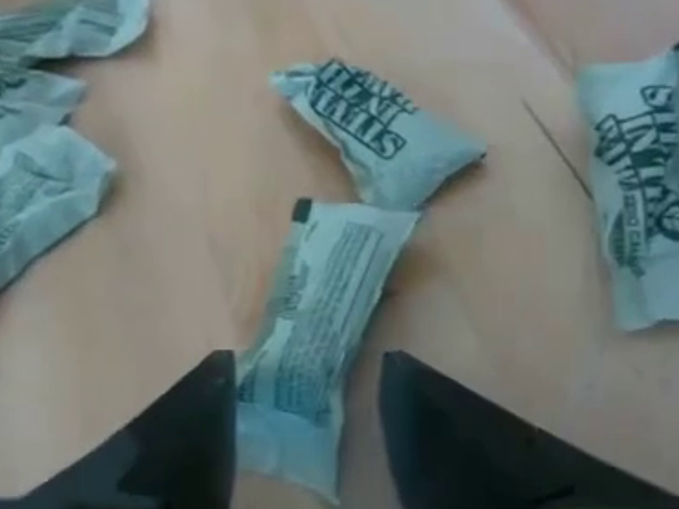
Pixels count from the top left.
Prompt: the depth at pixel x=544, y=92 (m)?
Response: 0.144 m

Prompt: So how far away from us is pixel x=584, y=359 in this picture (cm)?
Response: 11.2 cm

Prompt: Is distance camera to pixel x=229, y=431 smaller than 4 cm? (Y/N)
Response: N

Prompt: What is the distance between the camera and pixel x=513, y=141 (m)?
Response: 0.137 m

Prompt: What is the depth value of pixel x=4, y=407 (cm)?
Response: 11.5 cm

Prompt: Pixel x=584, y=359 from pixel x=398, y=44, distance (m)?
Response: 0.089 m

